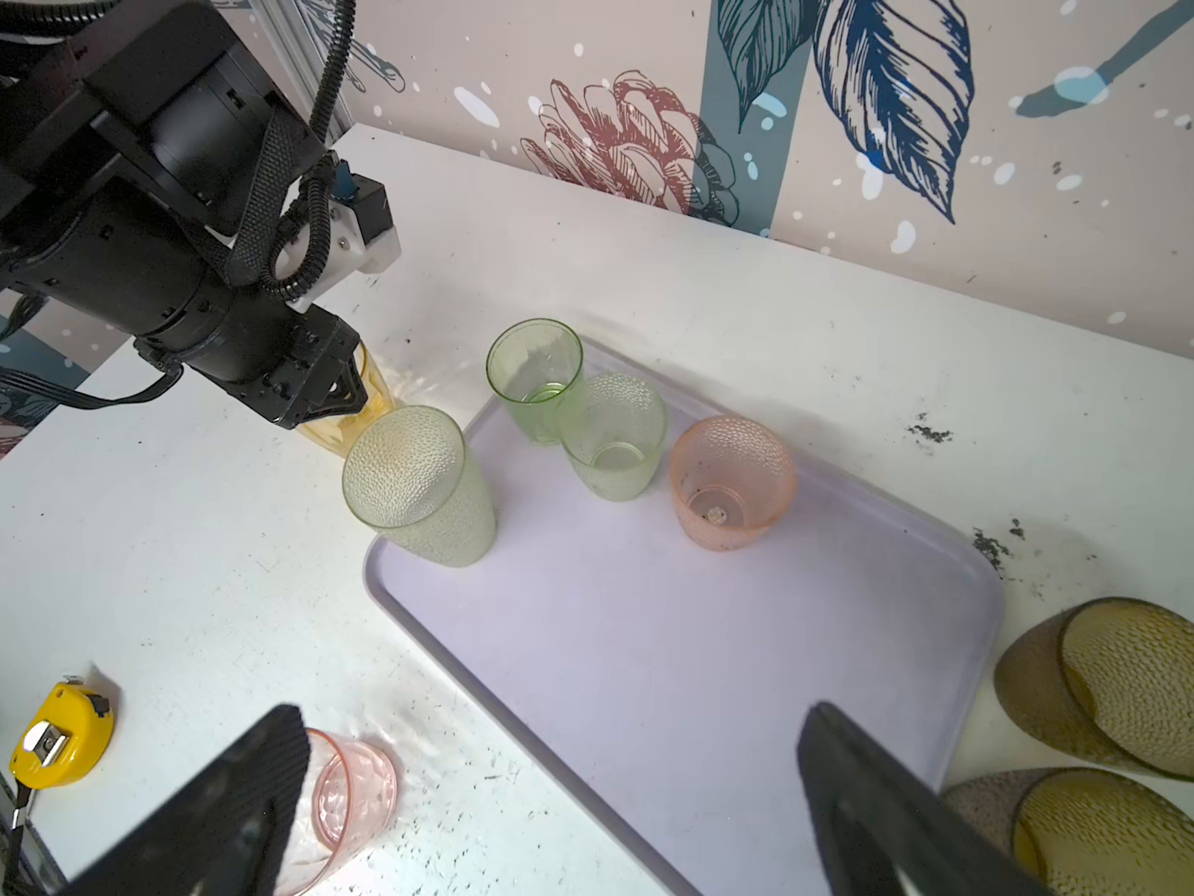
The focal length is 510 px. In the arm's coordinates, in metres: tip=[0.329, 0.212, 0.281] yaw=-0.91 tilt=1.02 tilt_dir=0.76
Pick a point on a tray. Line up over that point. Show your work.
Tray: at (648, 655)
Where the gripper would land: (620, 752)
Error right in the picture ≈ 0.024 m
Error up in the picture ≈ 0.054 m
Picture right, in the arm's axes = (cos(yaw), sin(yaw)) = (cos(-0.91), sin(-0.91)) = (0.614, -0.790)
Picture up, in the arm's axes = (-sin(yaw), cos(yaw)) = (0.790, 0.614)
Move = error right · picture right + error up · picture up = 0.024 · (0.614, -0.790) + 0.054 · (0.790, 0.614) = (0.057, 0.014) m
New position = tip + move = (0.329, 0.212) + (0.057, 0.014) = (0.386, 0.226) m
Length of the move = √(0.057² + 0.014²) = 0.059 m
Lined up before the move (within 0.02 m)? 0.059 ≥ 0.02, so no
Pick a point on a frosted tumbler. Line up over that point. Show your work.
Frosted tumbler: at (414, 487)
Where the gripper would land: (620, 752)
Error right in the picture ≈ -0.111 m
Error up in the picture ≈ 0.134 m
Picture right, in the arm's axes = (cos(yaw), sin(yaw)) = (cos(-0.91), sin(-0.91)) = (0.614, -0.790)
Picture up, in the arm's axes = (-sin(yaw), cos(yaw)) = (0.790, 0.614)
Move = error right · picture right + error up · picture up = -0.111 · (0.614, -0.790) + 0.134 · (0.790, 0.614) = (0.038, 0.170) m
New position = tip + move = (0.329, 0.212) + (0.038, 0.170) = (0.367, 0.382) m
Length of the move = √(0.038² + 0.170²) = 0.174 m
Lined up before the move (within 0.02 m)? 0.174 ≥ 0.02, so no
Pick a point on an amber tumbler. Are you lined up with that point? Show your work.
Amber tumbler: at (1116, 679)
Where the gripper would land: (620, 752)
Error right in the picture ≈ 0.281 m
Error up in the picture ≈ 0.029 m
Picture right, in the arm's axes = (cos(yaw), sin(yaw)) = (cos(-0.91), sin(-0.91)) = (0.614, -0.790)
Picture up, in the arm's axes = (-sin(yaw), cos(yaw)) = (0.790, 0.614)
Move = error right · picture right + error up · picture up = 0.281 · (0.614, -0.790) + 0.029 · (0.790, 0.614) = (0.195, -0.204) m
New position = tip + move = (0.329, 0.212) + (0.195, -0.204) = (0.524, 0.008) m
Length of the move = √(0.195² + (-0.204)²) = 0.282 m
Lined up (within 0.02 m)? 0.282 ≥ 0.02, so no
